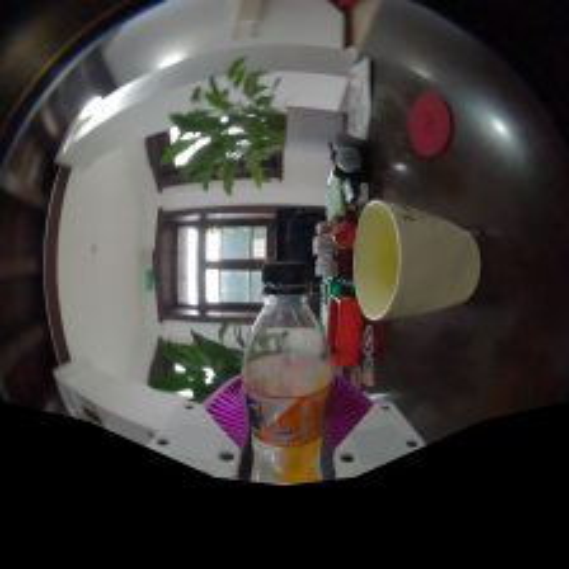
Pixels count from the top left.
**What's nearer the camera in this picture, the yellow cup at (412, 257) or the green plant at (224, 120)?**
yellow cup

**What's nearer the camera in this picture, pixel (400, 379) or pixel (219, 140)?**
pixel (400, 379)

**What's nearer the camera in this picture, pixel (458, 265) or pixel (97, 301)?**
pixel (458, 265)

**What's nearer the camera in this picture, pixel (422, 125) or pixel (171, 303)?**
pixel (422, 125)

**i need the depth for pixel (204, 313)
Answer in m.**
3.647

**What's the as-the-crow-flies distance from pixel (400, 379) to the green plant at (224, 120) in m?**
0.687

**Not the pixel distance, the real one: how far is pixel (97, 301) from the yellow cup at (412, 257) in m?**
3.261

